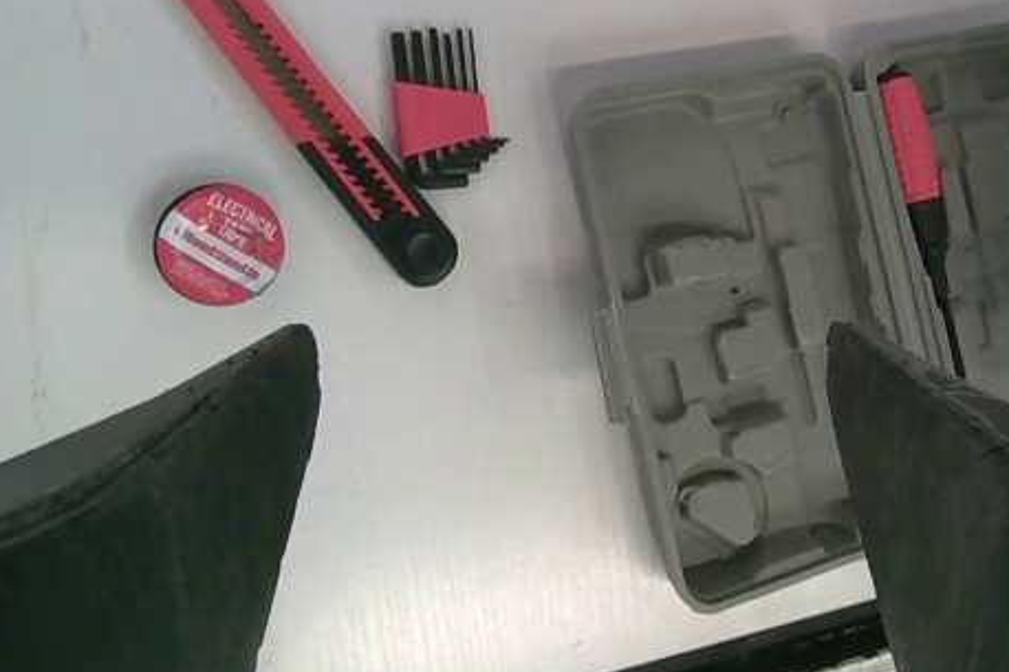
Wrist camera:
To reach the case near column 736, row 192 from the image centre, should the gripper move away from or towards the image's left edge? Format: JSON
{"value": "away from"}
To find the round red disc in a copy of this photo rotated 180 degrees, should you look on the right or left? Format: JSON
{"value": "right"}
Someone sees this photo directly on a screen. Which half, right or left, should they look at to find the part of the case near column 736, row 192? Format: JSON
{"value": "right"}
From which side should air be blown at the round red disc to move it toward the photo's middle, right or left? Format: JSON
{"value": "left"}
